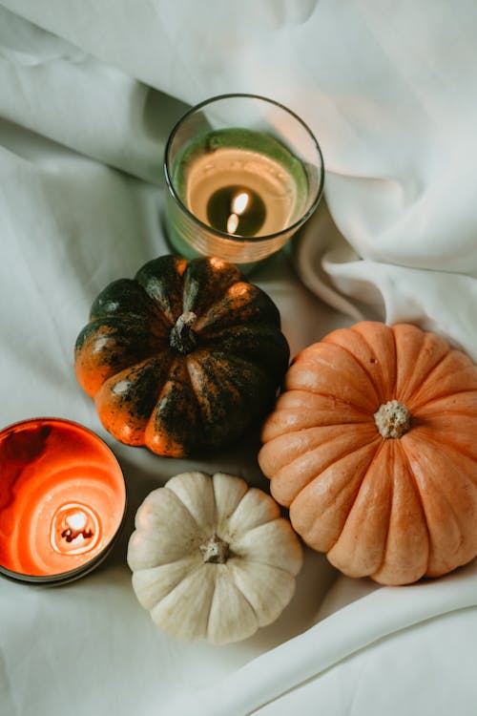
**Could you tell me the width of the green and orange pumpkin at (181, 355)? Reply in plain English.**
Around 9.8 centimetres, I'd say.

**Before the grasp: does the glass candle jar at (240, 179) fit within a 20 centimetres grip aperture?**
Yep

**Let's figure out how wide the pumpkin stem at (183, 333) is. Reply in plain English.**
My estimate is 1.1 centimetres.

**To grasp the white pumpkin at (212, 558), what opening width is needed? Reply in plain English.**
Around 8.1 centimetres across.

